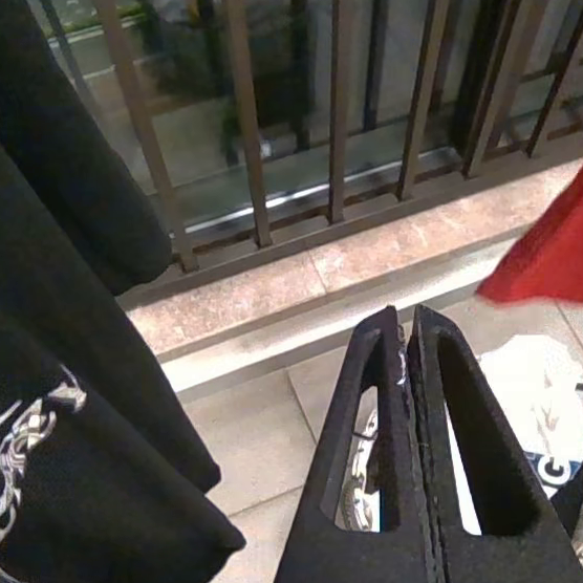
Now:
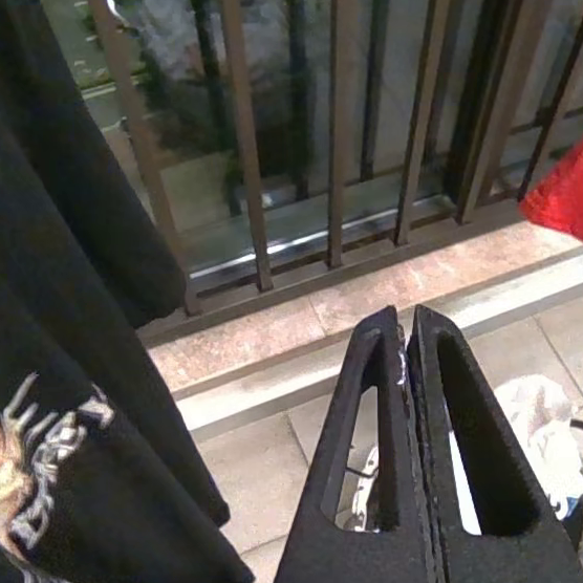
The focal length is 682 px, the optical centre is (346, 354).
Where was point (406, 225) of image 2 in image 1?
[410, 180]
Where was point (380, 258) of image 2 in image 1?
[383, 213]
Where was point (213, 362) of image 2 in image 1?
[210, 319]
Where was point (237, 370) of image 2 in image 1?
[235, 328]
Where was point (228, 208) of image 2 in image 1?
[225, 158]
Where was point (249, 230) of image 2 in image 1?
[247, 183]
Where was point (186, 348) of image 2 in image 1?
[182, 305]
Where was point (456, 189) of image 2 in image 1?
[463, 141]
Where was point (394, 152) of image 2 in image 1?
[399, 101]
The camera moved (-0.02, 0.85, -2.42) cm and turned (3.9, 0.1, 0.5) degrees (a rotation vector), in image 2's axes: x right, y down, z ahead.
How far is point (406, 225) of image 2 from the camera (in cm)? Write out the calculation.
In image 1: (410, 180)
Lens distortion: small
Without the rotation = (410, 180) rotated by (-3.9, -0.1, -0.5) degrees = (407, 228)
Parallax in y = 228 - 225 = 3 px, too small to triangulate
Estimated depth ≈ 116.7 cm
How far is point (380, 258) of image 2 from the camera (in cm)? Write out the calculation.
In image 1: (383, 213)
Lens distortion: small
Without the rotation = (383, 213) rotated by (-3.9, -0.1, -0.5) degrees = (380, 261)
Parallax in y = 261 - 258 = 3 px, too small to triangulate
Estimated depth ≈ 118.6 cm
